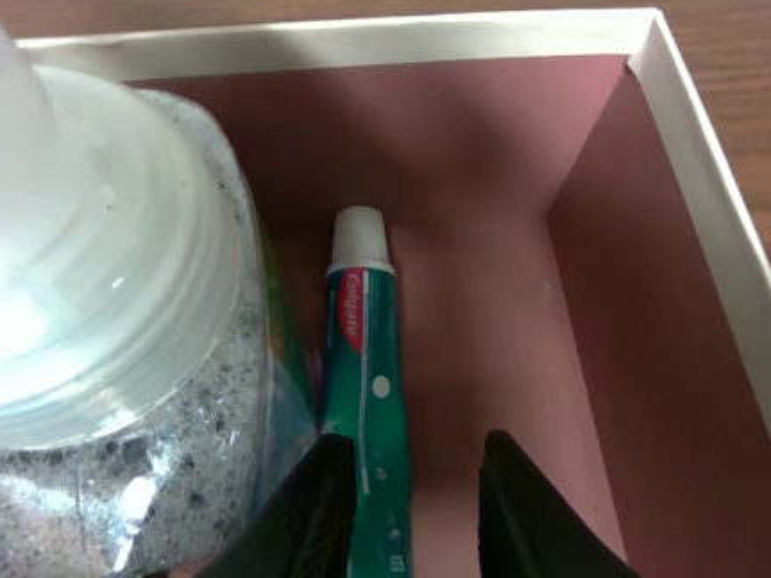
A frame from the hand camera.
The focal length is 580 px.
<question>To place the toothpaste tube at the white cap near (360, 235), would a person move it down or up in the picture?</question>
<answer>Up</answer>
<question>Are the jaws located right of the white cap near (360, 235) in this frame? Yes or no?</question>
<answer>Yes</answer>
